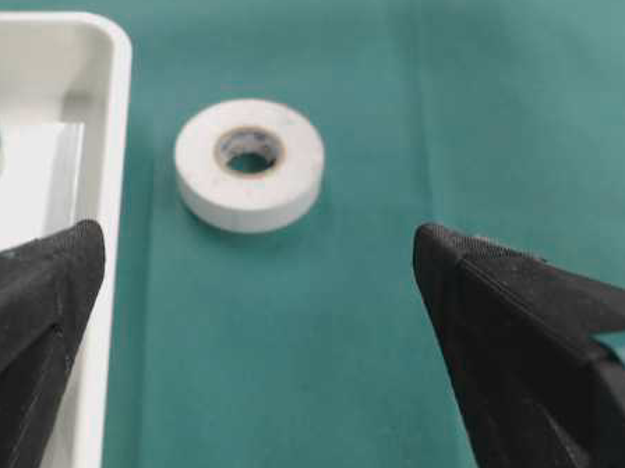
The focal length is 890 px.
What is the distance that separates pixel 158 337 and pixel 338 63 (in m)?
0.207

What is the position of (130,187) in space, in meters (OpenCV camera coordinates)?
(-0.093, -0.024, 0.450)

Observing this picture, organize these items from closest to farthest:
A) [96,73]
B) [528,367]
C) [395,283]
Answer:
1. [528,367]
2. [395,283]
3. [96,73]

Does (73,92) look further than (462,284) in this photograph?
Yes

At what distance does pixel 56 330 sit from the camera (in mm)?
143

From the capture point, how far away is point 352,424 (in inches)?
15.05

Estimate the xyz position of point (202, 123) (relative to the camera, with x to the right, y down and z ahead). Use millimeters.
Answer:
(-57, -58, 457)

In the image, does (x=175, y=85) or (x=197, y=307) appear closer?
(x=197, y=307)

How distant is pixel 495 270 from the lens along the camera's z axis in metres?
0.129

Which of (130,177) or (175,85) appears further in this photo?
(175,85)

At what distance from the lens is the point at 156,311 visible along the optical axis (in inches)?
16.03

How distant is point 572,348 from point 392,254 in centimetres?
33.8

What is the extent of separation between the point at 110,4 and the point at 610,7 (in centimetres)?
31.3

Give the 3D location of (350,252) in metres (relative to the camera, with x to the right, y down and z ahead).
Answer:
(0.019, 0.009, 0.436)

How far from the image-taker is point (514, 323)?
11.8 centimetres

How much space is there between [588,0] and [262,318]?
1.039 ft

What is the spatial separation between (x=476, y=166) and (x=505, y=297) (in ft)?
1.202

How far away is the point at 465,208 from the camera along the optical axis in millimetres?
460

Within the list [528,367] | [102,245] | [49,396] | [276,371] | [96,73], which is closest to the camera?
[528,367]

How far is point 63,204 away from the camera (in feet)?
1.433

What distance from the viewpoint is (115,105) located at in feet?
1.401

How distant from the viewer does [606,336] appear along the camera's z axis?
0.340ft
